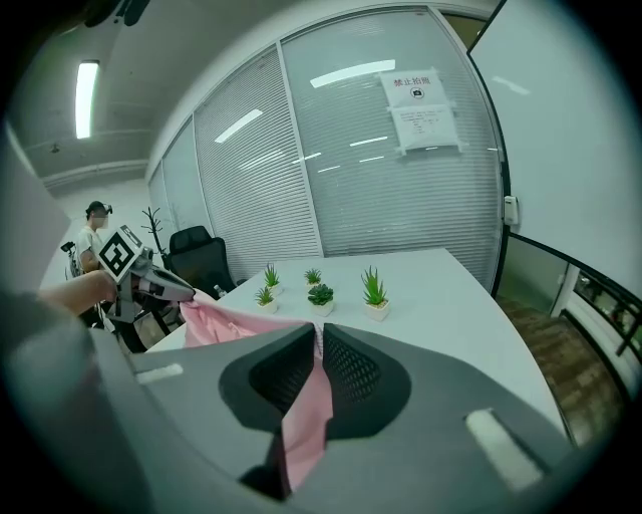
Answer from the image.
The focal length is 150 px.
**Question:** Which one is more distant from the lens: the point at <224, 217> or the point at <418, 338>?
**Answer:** the point at <224, 217>

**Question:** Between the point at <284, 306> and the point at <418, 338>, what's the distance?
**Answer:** 0.401 m

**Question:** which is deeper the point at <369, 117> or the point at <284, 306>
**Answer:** the point at <369, 117>

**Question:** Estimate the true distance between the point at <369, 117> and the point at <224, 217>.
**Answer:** 1.311 m

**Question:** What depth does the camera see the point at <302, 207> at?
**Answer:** 0.908 m

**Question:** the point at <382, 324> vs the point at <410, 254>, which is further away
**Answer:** the point at <410, 254>

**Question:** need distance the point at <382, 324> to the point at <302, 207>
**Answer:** 0.778 m

